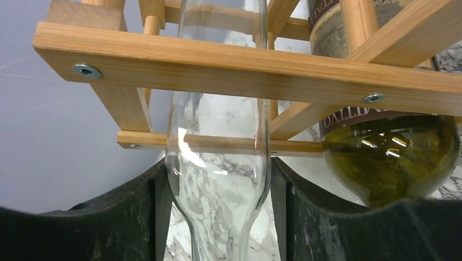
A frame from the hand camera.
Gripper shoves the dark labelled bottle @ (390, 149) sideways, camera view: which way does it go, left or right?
right
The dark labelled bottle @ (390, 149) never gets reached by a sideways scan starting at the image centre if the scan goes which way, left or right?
left
